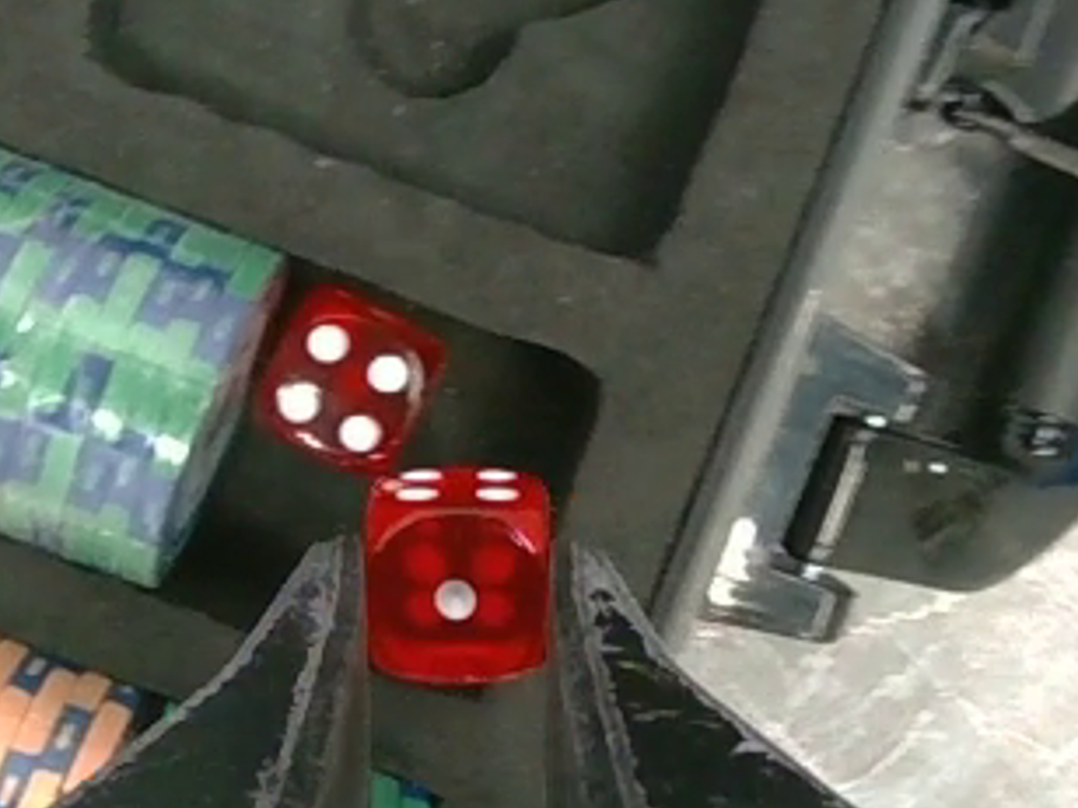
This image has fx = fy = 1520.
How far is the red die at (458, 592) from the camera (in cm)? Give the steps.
Actual size: about 2.0 cm
Edge pixels: (458, 470), (458, 683)
Size in the image = 683 - 470 = 213 px
Distance = focal length * actual size / size in the image = 1520 * 2.0 / 213 = 14.3 cm
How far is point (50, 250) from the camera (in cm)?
15.2
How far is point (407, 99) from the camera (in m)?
0.175
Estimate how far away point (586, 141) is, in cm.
17.4
